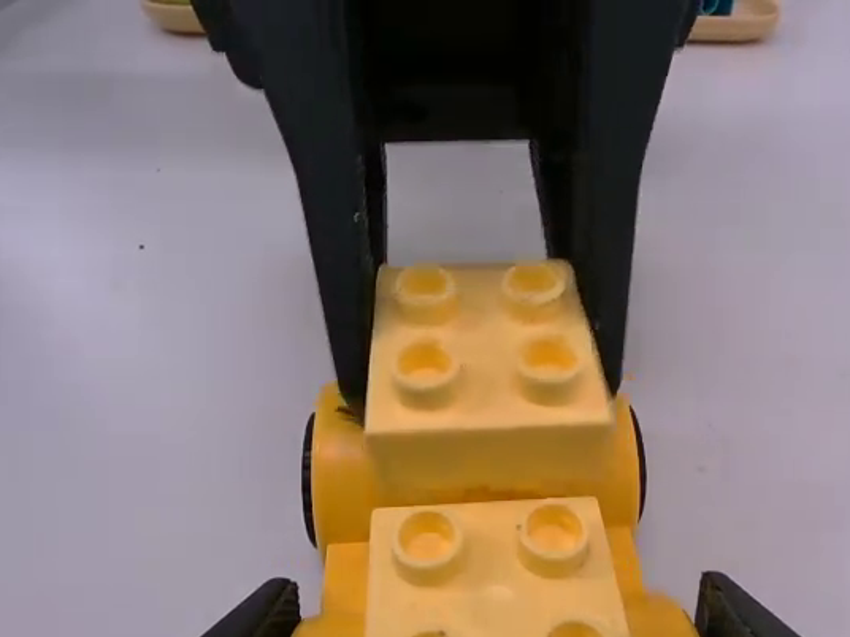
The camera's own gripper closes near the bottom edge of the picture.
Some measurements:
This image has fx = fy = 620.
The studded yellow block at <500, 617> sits 1.0in from the gripper's fingertips.
